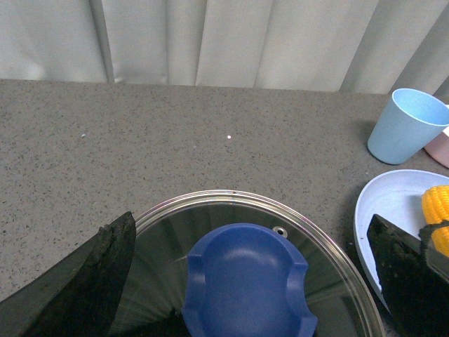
**Question:** How close are the fingertips to the corn at pixel (436, 198), distance-wise in millimetres?
**Answer:** 302

